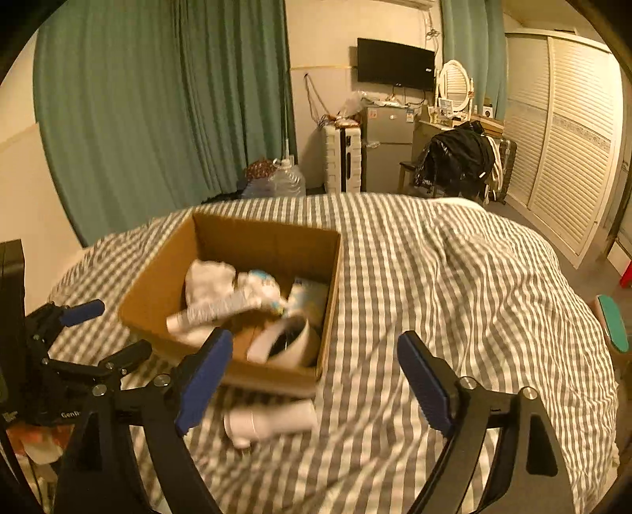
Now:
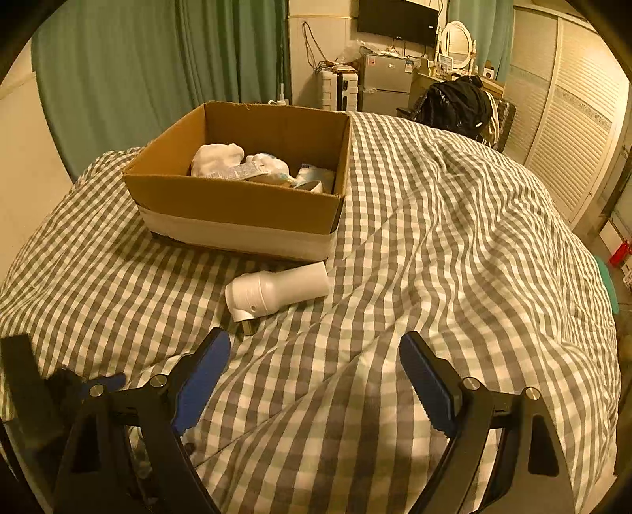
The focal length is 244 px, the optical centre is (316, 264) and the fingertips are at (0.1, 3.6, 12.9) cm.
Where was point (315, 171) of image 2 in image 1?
[306, 291]
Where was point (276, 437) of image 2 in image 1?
out of view
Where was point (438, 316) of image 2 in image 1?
[409, 451]
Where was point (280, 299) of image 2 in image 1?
[272, 432]
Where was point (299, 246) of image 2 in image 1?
[287, 390]
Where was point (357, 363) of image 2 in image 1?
[325, 496]
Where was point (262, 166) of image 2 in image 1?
[252, 296]
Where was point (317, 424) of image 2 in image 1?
out of view
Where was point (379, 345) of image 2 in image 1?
[345, 484]
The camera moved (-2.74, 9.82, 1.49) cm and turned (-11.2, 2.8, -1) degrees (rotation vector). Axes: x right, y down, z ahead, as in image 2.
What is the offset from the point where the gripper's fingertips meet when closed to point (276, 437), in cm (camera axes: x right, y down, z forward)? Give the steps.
Match in image 1: out of view, so can't triangulate
Depth ~ 11.7 cm
Right of the camera ~ -2.4 cm
Down from the camera ~ 10.3 cm
Offset = (right, down, depth) - fingertips = (-2.4, 10.3, 11.7) - (0.1, 3.6, 12.9) = (-2.5, 6.7, -1.2) cm
Between the fingers? no
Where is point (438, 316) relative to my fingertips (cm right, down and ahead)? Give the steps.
Match in image 1: (409, 451)
Lens distortion: too large to triangulate
Depth ~ 18.7 cm
Right of the camera ~ 10.4 cm
Down from the camera ~ 4.5 cm
Offset = (right, down, depth) - fingertips = (10.4, 4.5, 18.7) - (0.1, 3.6, 12.9) = (10.3, 0.9, 5.8) cm
Between the fingers? no
